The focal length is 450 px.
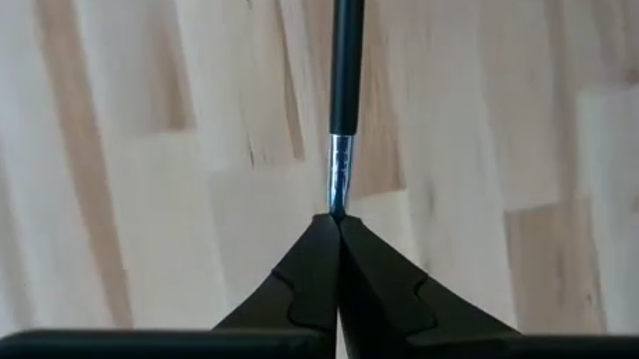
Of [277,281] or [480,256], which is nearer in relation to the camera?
[277,281]

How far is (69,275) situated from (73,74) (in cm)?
9.0

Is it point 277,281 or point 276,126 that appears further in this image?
point 276,126

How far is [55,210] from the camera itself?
0.642 ft

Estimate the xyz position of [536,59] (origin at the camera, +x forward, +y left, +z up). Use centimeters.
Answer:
(21.5, -10.1, 5.6)

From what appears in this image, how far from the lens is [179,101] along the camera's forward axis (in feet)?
0.652

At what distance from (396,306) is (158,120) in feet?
0.532

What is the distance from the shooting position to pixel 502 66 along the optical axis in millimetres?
213

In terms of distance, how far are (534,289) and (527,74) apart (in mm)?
102

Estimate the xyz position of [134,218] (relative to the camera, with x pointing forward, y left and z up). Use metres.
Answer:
(0.200, 0.083, -0.018)

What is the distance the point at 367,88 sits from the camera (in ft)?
0.680

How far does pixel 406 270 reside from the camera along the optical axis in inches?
3.09

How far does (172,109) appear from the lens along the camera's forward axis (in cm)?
19.9

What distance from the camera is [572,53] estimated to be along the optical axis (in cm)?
21.6

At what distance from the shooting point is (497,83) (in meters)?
0.214

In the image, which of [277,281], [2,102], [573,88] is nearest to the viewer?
[277,281]

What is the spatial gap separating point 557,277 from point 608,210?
1.60 inches
